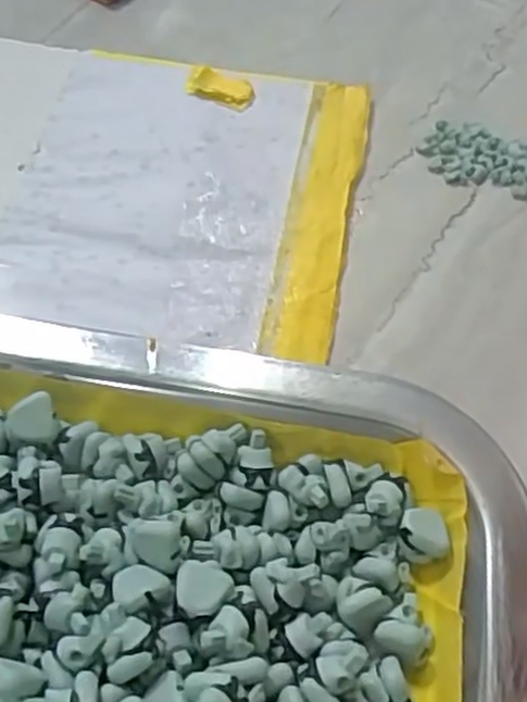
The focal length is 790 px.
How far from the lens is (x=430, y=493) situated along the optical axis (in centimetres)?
19.7

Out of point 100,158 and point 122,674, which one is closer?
point 122,674

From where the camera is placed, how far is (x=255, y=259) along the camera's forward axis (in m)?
0.243

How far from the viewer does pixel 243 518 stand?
19.4cm

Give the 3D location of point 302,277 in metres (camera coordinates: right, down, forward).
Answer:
(0.012, -0.023, 0.240)

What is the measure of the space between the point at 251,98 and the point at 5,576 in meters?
0.183

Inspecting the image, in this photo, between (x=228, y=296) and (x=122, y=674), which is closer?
(x=122, y=674)

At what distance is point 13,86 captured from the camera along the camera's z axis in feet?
0.920

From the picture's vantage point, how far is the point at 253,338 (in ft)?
0.753

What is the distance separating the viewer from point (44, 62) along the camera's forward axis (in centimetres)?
29.0

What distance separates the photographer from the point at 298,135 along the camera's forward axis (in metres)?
0.272

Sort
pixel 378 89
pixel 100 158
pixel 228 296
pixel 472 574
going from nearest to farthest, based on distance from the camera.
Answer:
pixel 472 574 → pixel 228 296 → pixel 100 158 → pixel 378 89

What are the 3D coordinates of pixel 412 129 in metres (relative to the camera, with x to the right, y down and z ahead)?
(0.054, -0.080, 0.284)

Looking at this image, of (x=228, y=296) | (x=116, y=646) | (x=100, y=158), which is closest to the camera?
(x=116, y=646)

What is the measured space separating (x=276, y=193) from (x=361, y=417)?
9.0cm

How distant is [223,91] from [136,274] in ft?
0.279

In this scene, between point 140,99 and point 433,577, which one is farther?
point 140,99

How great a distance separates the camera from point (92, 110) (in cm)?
27.2

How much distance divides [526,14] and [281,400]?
0.732 ft

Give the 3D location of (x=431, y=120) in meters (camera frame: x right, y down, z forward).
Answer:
(0.061, -0.084, 0.286)

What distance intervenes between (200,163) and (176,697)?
0.165 metres

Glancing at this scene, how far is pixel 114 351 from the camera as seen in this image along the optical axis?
0.202m
